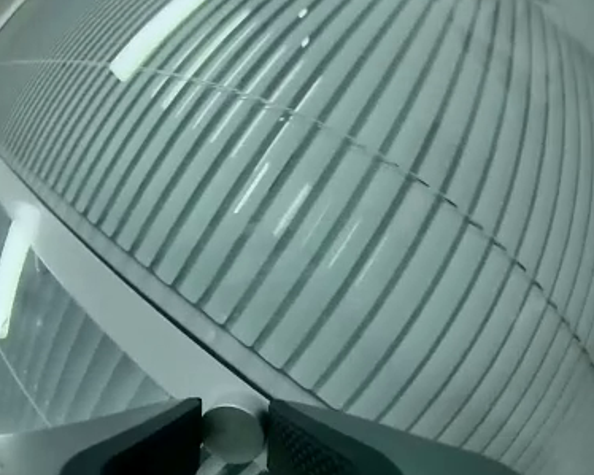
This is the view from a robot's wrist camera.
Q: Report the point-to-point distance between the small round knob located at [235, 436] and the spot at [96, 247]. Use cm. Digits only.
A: 16.4
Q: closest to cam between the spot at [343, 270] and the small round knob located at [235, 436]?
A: small round knob located at [235, 436]
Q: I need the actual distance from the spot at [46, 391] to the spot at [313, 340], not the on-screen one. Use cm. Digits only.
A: 25.3
